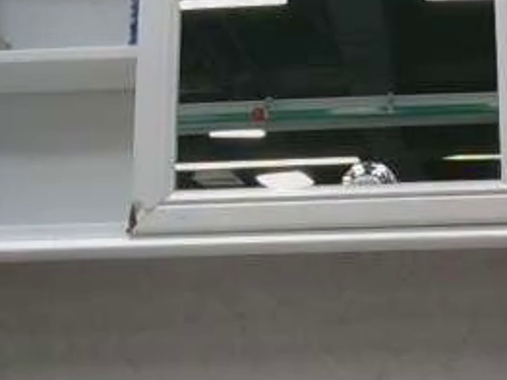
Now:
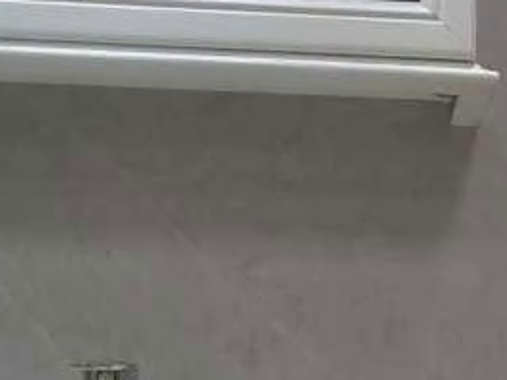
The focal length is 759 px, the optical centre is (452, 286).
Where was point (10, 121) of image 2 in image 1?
[201, 278]
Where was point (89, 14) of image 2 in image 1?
[262, 211]
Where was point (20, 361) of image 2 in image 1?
out of view
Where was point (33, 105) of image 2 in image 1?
[217, 265]
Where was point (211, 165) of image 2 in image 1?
[348, 303]
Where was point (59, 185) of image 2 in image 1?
[238, 324]
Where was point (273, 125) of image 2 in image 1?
[393, 268]
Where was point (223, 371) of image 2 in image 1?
out of view
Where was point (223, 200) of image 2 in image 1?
[358, 329]
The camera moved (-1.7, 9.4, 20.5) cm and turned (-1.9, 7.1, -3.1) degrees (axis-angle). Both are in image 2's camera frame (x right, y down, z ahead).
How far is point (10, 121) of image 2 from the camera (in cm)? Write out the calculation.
Same point in image 1: (201, 278)
Lens distortion: small
With the camera's turn undone = (201, 278) rotated by (1.9, -7.1, 3.1) degrees = (93, 235)
Parallax in y = 235 - 121 = 114 px
Pixels from centre = 235 - 286 = -51 px
Depth = (focal length · move down - pixels from centre · move ahead) / parallax = (759 · 9.4 - (-51) · 20.5) / 114 = (7134.6 - (-1045.5)) / 114 = 8180.1 / 114 = 71.8 cm
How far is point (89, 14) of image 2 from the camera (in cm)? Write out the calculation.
Same point in image 1: (262, 211)
Lens distortion: small
With the camera's turn undone = (262, 211) rotated by (1.9, -7.1, 3.1) degrees = (163, 169)
Parallax in y = 169 - 14 = 155 px
Pixels from centre = 169 - 286 = -117 px
Depth = (focal length · move down - pixels from centre · move ahead) / parallax = (759 · 9.4 - (-117) · 20.5) / 155 = (7134.6 - (-2398.5)) / 155 = 9533.1 / 155 = 61.5 cm
